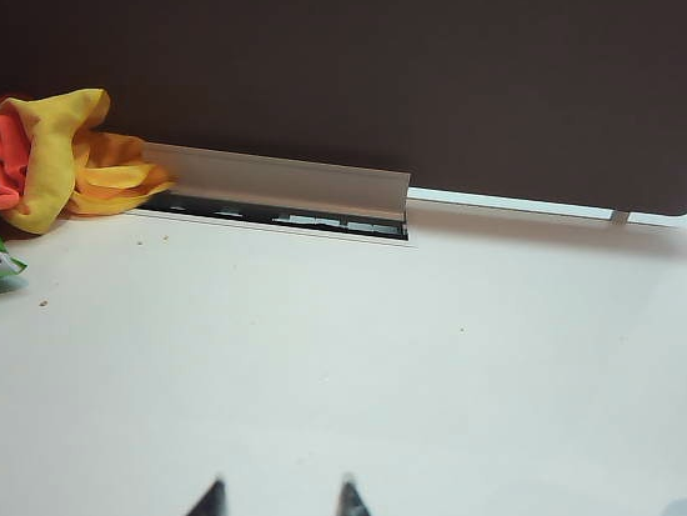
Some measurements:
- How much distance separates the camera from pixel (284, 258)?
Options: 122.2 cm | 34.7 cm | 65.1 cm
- 65.1 cm
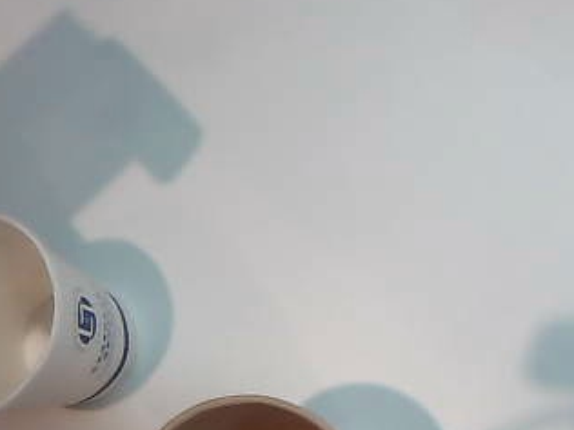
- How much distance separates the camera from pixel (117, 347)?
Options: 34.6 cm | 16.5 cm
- 34.6 cm
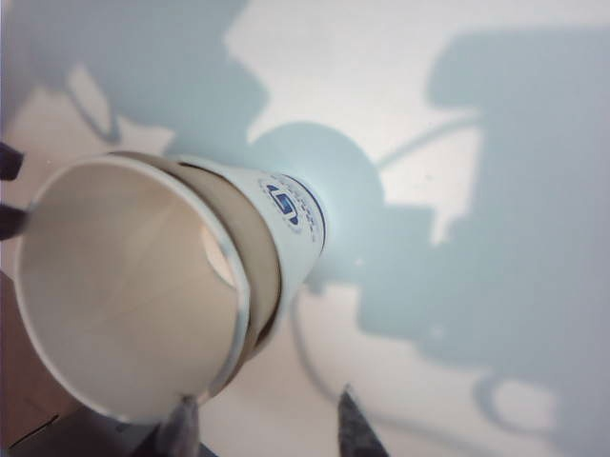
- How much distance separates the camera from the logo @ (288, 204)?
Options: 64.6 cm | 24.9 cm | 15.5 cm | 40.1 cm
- 15.5 cm
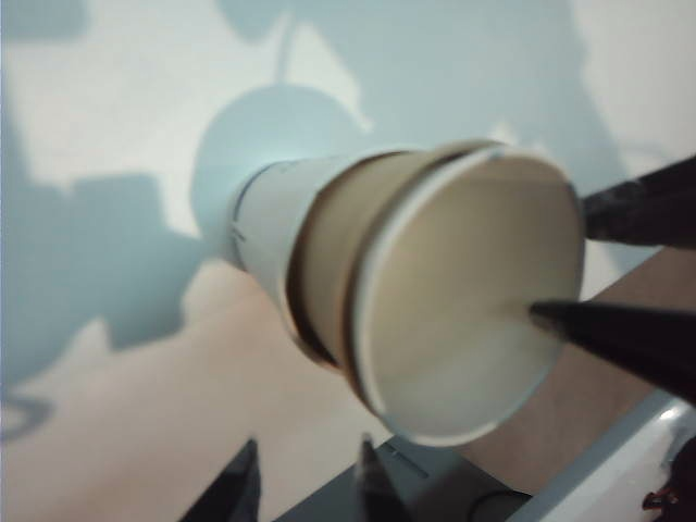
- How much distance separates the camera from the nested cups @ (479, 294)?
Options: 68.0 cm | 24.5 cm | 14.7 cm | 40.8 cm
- 14.7 cm
